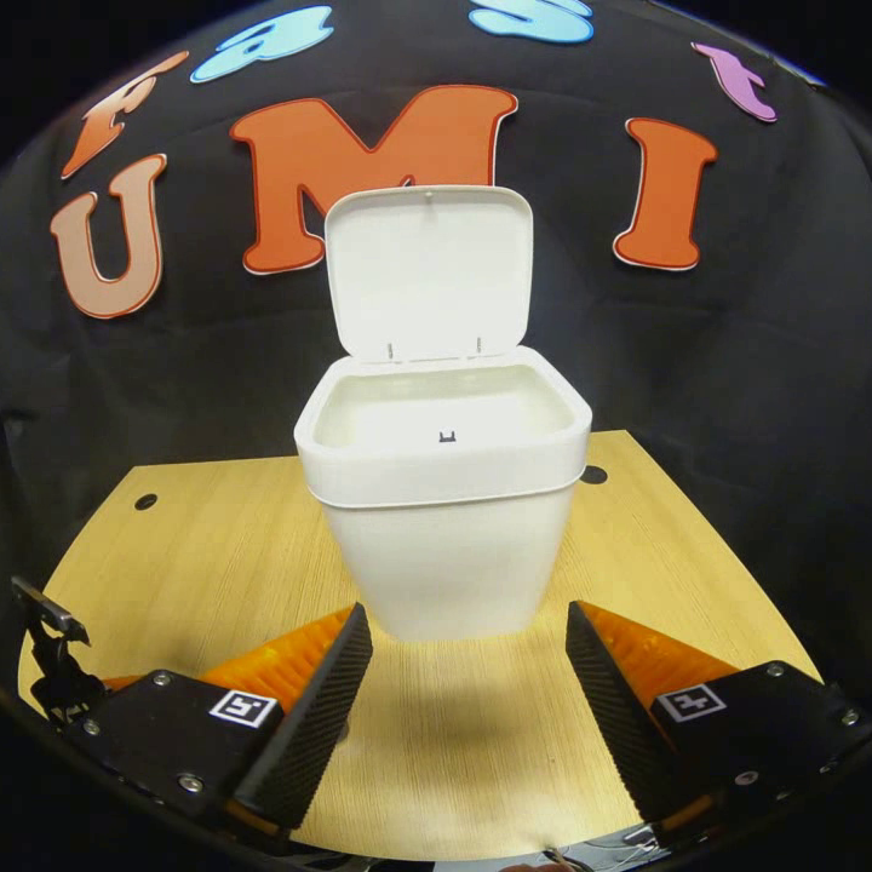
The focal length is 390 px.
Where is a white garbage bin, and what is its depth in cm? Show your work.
Pixel: (445, 532)
Edge pixels: (303, 412), (590, 412)
Size in the image = 590 - 303 = 287 px
True size ≈ 19.8 cm
Distance = focal length · true size / size in the image = 390 · 19.8 / 287 = 26.9 cm
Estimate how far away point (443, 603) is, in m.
0.326
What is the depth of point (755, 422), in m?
0.578
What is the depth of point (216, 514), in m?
0.551
